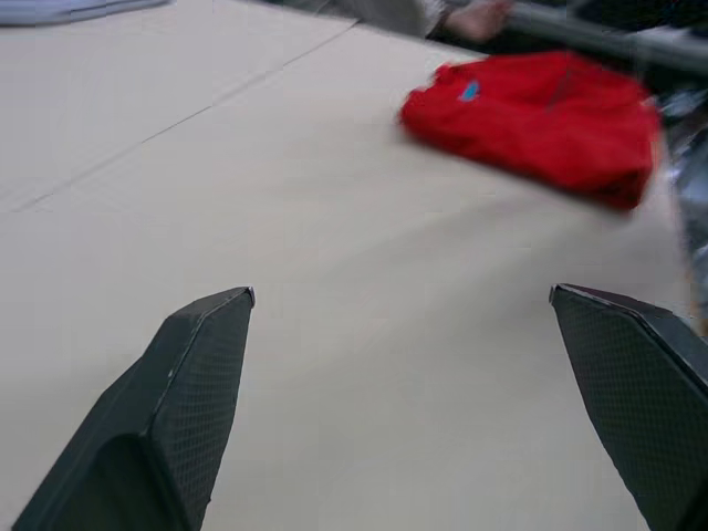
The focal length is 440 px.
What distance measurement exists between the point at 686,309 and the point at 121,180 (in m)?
0.345

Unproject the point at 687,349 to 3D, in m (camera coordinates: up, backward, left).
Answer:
(-0.013, -0.064, -0.050)

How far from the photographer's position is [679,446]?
61 millimetres

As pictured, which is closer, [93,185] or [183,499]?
[183,499]

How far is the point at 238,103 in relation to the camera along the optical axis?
1.233 ft

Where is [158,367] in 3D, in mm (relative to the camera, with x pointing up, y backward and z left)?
(-15, -63, 28)

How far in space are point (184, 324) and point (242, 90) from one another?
1.227 feet

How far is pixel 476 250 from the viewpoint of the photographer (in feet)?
0.839

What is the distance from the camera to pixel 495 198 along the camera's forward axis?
12.02 inches

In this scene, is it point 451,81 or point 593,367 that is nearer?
point 593,367

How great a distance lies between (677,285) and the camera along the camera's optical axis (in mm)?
260

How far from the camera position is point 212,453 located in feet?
0.238

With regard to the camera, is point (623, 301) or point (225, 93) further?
point (225, 93)

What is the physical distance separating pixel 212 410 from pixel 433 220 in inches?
8.66

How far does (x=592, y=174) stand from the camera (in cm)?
32.6

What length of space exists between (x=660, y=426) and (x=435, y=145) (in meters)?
0.318

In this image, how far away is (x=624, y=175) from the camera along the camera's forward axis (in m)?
0.320

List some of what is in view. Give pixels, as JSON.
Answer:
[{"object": "red t-shirt", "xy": [532, 104]}]
